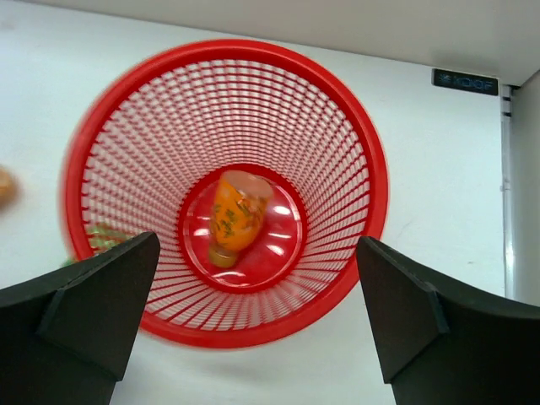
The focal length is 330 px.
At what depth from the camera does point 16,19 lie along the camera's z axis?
0.566 metres

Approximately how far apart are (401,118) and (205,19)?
1.180ft

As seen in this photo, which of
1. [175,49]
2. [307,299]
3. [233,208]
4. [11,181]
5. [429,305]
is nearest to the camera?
[429,305]

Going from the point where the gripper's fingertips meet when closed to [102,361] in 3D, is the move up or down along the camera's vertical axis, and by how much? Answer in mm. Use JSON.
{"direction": "down", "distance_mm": 32}

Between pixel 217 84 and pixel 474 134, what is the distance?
41.6 centimetres

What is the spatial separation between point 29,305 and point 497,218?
559mm

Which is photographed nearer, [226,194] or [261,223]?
[226,194]

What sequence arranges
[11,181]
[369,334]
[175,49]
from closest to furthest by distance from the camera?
[175,49], [369,334], [11,181]

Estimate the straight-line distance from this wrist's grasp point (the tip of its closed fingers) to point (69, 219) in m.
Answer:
0.194

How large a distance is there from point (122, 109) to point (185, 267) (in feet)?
0.680

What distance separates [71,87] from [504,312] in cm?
63.4

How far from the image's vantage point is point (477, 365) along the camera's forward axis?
6.4cm

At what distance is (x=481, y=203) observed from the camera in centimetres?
48.3

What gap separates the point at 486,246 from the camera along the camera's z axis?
0.466 metres

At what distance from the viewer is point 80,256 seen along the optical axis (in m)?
0.257

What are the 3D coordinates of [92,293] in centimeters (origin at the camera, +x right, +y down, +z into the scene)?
(-5.2, 2.5, 9.7)

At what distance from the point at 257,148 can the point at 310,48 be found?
243mm

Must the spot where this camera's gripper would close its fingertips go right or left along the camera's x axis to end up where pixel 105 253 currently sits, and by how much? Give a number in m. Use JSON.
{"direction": "left", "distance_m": 0.052}

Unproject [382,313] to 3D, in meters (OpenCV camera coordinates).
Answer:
(0.040, 0.037, 0.116)

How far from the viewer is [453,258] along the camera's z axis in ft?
1.512

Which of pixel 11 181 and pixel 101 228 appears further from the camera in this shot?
pixel 11 181

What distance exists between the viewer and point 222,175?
0.463 meters

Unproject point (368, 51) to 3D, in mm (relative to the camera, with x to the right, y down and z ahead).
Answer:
(164, -260, 548)

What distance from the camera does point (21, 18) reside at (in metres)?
0.567

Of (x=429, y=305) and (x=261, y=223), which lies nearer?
(x=429, y=305)

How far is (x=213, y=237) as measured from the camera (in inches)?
16.83

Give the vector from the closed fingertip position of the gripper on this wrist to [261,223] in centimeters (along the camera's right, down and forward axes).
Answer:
(-0.5, 0.5, 31.1)
